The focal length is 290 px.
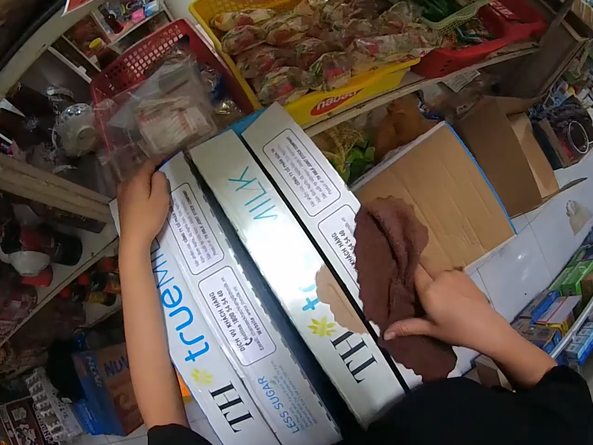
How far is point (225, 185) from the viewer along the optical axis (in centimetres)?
32.2

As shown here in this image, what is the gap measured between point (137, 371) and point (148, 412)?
5.2 centimetres

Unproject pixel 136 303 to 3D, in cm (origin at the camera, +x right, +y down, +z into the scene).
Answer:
(-17.1, 8.5, 26.4)

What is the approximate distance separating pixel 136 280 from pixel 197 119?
0.835ft

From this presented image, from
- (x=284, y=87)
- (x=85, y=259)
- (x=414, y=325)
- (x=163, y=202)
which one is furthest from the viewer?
(x=85, y=259)

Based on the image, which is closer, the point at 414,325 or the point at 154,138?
the point at 414,325

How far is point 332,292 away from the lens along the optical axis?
0.295 m

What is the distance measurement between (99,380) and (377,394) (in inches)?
29.79

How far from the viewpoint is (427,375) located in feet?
0.883

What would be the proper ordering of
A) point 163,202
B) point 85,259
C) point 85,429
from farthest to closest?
point 85,429 → point 85,259 → point 163,202

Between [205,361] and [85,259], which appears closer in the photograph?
[205,361]

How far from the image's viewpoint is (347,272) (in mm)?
304

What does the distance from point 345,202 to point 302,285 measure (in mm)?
102

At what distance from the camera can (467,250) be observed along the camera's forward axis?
538 mm

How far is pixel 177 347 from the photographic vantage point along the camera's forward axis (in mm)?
282

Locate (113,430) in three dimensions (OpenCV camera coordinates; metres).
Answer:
(-0.532, 0.608, 0.540)

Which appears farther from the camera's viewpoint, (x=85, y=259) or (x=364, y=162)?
(x=364, y=162)

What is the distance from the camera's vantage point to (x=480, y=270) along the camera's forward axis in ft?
4.085

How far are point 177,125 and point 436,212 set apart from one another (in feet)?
1.735

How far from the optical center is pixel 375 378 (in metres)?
0.269

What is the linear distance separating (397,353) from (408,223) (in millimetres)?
143

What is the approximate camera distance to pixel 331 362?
0.902 feet

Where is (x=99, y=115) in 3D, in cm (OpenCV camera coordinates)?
(-35.5, -20.8, 40.7)
